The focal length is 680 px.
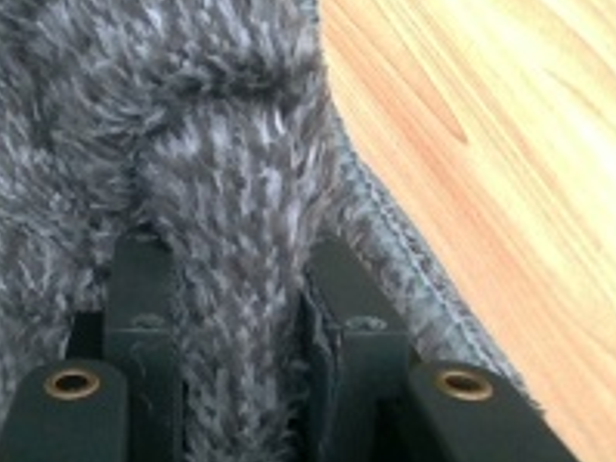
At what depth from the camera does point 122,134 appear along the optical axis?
8.6 centimetres

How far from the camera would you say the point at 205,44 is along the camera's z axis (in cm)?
8.4

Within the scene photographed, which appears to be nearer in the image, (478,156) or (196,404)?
(196,404)

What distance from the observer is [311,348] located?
0.084 meters

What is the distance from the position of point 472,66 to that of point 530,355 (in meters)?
0.109

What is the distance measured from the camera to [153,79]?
0.083 metres

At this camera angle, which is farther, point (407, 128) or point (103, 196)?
point (407, 128)

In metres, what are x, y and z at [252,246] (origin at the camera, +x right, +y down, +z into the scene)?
(-0.007, 0.002, 0.086)

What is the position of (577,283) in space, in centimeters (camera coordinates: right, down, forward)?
(9.0, 1.8, 25.4)

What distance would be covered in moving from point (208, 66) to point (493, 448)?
0.053 metres

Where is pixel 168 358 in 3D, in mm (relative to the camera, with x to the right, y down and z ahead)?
(-16, 14, 74)

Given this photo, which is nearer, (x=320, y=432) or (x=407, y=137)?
(x=320, y=432)

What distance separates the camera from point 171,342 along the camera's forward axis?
7.5cm

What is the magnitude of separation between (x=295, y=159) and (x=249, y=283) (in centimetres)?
1.8

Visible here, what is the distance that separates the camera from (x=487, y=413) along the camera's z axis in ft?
0.231

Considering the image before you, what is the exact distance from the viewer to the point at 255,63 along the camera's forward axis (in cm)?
8.6

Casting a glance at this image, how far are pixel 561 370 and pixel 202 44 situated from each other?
0.651 ft

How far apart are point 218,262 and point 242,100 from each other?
0.070ft

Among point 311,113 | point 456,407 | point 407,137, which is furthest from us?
point 407,137

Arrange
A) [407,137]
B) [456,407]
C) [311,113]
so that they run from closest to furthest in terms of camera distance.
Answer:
[456,407], [311,113], [407,137]

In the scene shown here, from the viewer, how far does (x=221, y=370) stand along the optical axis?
0.272 ft

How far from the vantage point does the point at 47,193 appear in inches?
3.60
